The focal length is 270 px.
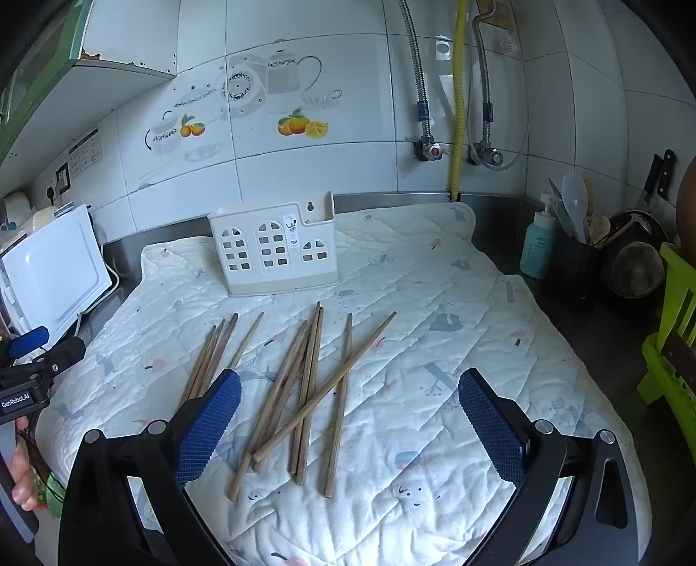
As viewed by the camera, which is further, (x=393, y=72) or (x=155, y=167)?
(x=155, y=167)

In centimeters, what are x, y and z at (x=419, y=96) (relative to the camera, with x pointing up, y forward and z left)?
(37.9, 39.2, -13.6)

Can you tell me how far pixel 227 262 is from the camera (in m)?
0.40

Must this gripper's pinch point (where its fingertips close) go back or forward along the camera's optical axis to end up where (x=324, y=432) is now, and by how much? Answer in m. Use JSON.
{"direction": "forward", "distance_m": 0.087}

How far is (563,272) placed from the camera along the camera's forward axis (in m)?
0.35

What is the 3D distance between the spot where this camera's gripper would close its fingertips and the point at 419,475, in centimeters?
12.5

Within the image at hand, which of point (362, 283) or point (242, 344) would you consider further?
point (362, 283)

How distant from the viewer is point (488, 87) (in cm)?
35.8

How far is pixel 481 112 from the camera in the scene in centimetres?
40.3

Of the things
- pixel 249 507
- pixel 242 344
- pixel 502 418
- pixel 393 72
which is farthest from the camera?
pixel 393 72

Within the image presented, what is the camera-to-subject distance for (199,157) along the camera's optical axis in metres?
0.46

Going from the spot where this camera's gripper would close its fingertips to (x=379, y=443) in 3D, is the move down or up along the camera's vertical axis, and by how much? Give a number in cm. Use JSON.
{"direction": "down", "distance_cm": 8.9}

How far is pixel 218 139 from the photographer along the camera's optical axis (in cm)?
44.8

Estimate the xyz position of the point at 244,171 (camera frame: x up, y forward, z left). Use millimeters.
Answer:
(264, 492, 216)

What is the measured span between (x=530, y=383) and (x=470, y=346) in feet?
0.28

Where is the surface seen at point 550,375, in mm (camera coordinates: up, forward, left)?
(-89, 228, -229)

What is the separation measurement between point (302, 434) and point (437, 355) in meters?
0.17

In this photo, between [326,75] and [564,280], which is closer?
[564,280]

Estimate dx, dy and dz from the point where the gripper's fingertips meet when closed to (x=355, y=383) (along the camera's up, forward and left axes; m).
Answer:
(-0.052, 0.135, -0.007)

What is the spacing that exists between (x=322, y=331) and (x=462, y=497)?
25.1 centimetres

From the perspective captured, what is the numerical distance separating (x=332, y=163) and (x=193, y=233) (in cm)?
34.8

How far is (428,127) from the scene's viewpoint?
0.42 meters

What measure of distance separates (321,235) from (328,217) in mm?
46

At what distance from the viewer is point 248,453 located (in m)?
0.19

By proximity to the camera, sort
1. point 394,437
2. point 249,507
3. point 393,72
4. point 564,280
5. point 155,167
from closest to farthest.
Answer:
point 249,507 → point 394,437 → point 564,280 → point 393,72 → point 155,167

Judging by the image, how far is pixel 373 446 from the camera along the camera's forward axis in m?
0.20

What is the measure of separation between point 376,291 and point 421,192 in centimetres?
26.1
